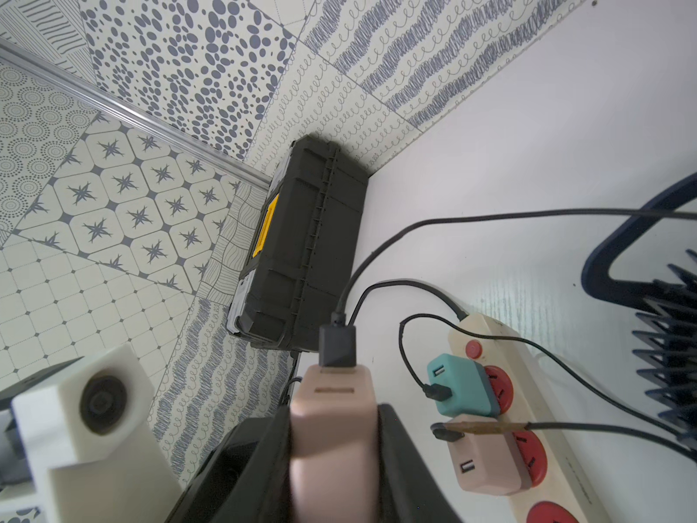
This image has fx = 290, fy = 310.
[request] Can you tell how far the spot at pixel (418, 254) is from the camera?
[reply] 45.2 centimetres
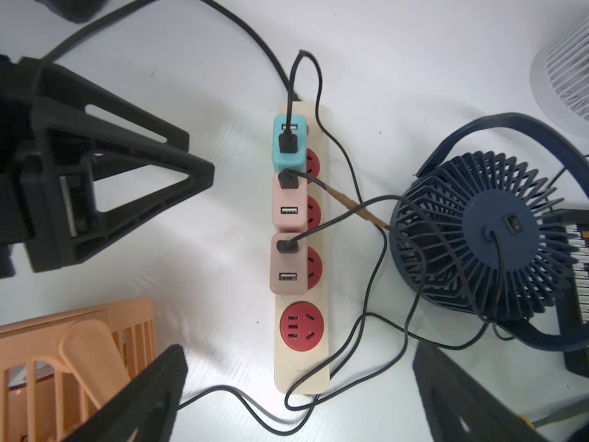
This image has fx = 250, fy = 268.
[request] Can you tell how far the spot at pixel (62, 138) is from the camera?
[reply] 11.9 centimetres
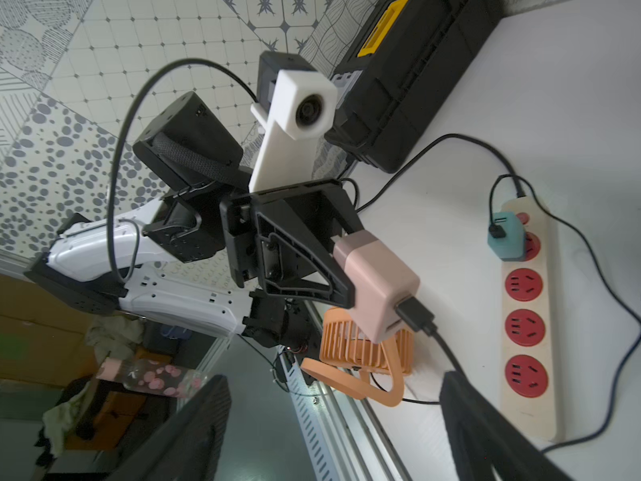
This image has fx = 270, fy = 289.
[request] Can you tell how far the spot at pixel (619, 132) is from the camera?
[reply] 31.0 centimetres
